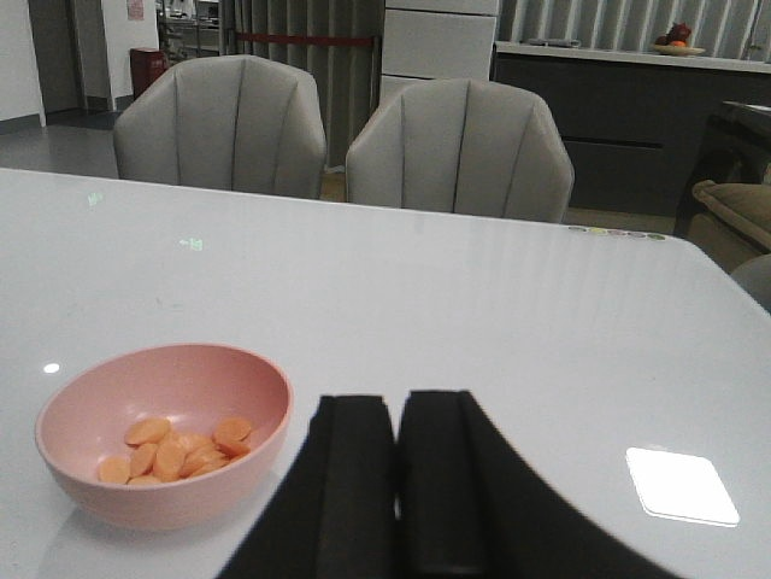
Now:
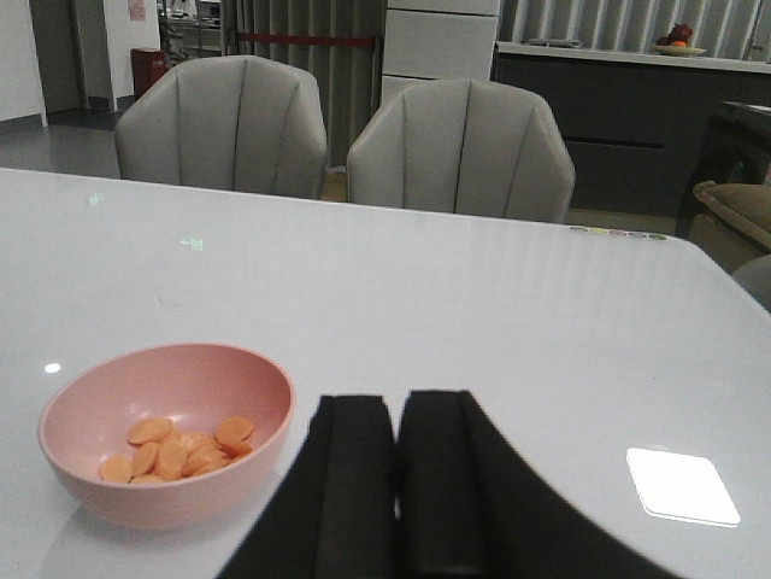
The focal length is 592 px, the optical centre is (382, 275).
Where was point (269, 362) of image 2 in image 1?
[267, 362]
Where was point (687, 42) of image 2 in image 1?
[685, 42]
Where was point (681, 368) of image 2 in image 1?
[680, 368]
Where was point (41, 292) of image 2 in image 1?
[39, 292]
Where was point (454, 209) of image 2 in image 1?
[453, 209]
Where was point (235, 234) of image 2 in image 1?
[234, 234]
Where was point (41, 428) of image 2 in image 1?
[38, 429]
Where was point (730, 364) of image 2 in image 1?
[729, 364]
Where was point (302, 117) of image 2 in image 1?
[301, 117]
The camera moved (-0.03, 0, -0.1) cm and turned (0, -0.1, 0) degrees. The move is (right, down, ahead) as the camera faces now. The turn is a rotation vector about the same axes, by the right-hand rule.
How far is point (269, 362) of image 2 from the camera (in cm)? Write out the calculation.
Match in image 1: (267, 362)
Lens distortion: small
Without the rotation = (267, 362) rotated by (0, 0.1, 0) degrees = (268, 362)
Shift in x = 268 − 269 = -1 px, too small to triangulate
Estimated depth ≈ 38.5 cm
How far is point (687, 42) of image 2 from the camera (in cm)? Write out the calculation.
Match in image 1: (685, 42)
Lens distortion: small
Without the rotation = (685, 42) rotated by (0, 0.1, 0) degrees = (686, 42)
Shift in x = 686 − 687 = -1 px, too small to triangulate
Estimated depth ≈ 298.1 cm
